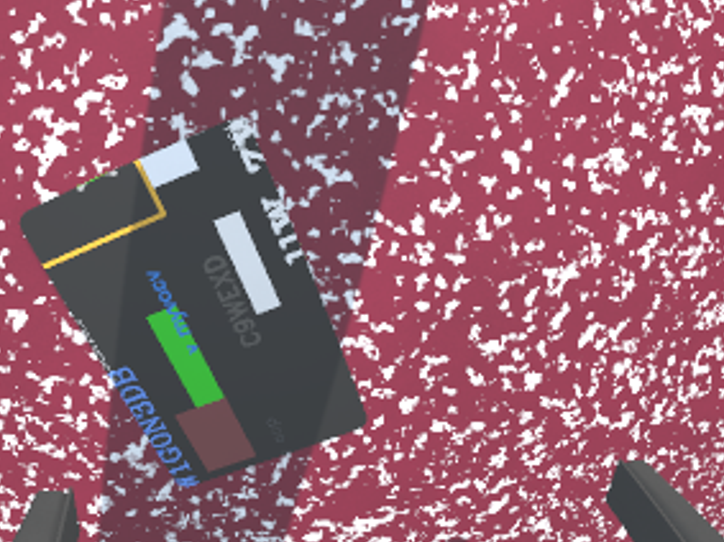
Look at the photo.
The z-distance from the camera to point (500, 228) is 16.0 cm.
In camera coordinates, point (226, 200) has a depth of 14.3 cm.
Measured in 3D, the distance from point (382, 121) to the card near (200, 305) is 5.7 cm.
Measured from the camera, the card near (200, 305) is 15.2 cm away.
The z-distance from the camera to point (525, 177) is 15.5 cm.
